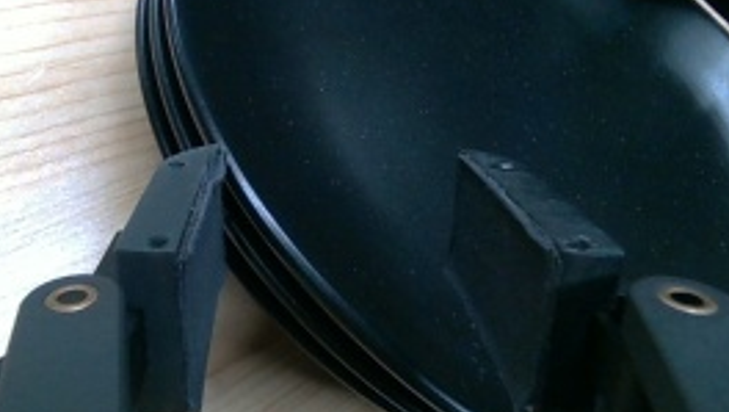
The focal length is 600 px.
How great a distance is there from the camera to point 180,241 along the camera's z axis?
7.1cm

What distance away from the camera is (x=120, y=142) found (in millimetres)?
151

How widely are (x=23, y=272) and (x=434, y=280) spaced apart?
3.97 inches

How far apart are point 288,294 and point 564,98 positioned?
0.160 metres

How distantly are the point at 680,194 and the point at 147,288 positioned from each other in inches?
7.80

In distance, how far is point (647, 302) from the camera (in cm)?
7.2

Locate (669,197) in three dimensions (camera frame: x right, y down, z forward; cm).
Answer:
(10.1, -0.3, 21.5)

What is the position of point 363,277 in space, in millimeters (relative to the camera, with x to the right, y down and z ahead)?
(-1, 17, 142)

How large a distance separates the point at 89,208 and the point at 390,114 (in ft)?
0.309

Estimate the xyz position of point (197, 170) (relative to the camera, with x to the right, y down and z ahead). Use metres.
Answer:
(-0.025, -0.005, 0.087)

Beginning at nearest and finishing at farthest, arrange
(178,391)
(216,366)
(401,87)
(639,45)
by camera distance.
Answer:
(178,391)
(216,366)
(401,87)
(639,45)

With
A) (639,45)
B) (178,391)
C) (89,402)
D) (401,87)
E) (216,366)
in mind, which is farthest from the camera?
(639,45)

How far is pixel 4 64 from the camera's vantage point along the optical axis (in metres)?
0.145

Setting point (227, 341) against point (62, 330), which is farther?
point (227, 341)

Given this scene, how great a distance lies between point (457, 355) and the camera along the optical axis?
135mm

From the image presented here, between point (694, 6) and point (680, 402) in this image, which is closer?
point (680, 402)

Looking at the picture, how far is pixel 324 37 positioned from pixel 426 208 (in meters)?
0.062

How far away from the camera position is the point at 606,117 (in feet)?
0.736

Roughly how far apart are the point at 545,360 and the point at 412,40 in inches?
5.85

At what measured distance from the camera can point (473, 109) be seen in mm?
207

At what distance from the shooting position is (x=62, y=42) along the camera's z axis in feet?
0.513

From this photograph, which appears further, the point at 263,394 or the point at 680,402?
the point at 263,394

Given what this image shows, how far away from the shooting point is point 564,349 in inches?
3.12
